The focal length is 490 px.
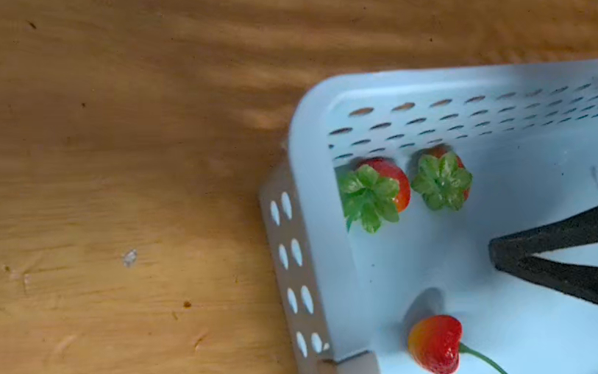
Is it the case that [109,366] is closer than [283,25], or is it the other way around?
[109,366]

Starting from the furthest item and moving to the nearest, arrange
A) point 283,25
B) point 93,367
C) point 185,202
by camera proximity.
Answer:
point 283,25
point 185,202
point 93,367

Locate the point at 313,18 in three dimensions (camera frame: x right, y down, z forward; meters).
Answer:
(0.009, -0.072, 0.236)

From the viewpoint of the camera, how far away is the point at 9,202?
182 millimetres

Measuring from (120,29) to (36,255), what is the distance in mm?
81

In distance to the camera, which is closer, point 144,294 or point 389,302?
point 144,294

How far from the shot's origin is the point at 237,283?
20.0 centimetres

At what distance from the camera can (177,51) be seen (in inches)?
8.28

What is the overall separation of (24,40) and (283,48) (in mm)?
91

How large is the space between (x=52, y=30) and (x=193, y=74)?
0.046 m

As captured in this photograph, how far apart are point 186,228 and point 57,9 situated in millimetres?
83

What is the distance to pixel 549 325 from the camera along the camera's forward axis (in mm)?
248

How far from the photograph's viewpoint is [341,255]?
135 millimetres

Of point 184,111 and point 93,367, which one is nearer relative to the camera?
point 93,367

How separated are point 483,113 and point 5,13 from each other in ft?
0.574

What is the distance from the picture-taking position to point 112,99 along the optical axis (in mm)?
198

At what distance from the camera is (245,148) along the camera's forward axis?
0.211 m

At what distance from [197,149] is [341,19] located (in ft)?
0.303

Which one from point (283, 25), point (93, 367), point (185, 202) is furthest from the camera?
point (283, 25)

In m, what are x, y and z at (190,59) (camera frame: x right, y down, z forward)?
(-0.040, -0.046, 0.211)

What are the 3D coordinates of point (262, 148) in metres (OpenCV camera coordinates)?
(-0.013, -0.014, 0.214)

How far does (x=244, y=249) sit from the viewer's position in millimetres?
203

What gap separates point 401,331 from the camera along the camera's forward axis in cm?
21.6
